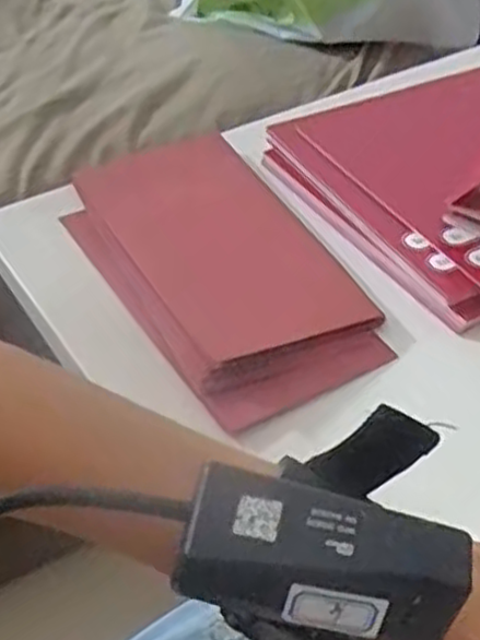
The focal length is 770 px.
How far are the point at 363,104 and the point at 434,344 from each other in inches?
7.44

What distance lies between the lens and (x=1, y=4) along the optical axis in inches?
34.98

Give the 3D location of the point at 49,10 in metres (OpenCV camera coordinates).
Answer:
(-0.218, -0.357, 0.903)

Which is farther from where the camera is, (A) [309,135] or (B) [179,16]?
(B) [179,16]

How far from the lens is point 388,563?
0.181 metres

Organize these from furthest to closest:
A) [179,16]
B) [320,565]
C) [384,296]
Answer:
[179,16] → [384,296] → [320,565]

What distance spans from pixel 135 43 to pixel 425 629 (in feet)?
2.492

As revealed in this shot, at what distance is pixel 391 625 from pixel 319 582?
22 mm

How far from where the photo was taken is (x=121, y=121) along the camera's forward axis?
709 mm

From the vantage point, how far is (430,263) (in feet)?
1.257

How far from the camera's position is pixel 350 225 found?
1.361ft

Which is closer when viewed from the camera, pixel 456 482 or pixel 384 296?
pixel 456 482

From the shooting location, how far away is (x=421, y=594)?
0.595ft

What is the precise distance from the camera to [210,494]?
194 millimetres

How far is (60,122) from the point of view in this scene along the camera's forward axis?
70.7cm

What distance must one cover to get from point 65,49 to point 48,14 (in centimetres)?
9.4

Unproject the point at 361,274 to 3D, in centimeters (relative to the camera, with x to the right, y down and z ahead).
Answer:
(6.3, -2.3, 39.6)

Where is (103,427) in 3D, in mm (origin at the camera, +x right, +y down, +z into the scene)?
(-46, 37, 263)

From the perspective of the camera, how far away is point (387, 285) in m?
0.383

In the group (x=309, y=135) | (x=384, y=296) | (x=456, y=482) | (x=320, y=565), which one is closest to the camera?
(x=320, y=565)

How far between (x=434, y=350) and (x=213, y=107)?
446 mm

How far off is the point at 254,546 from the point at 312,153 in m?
0.309

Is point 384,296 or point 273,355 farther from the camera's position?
point 384,296
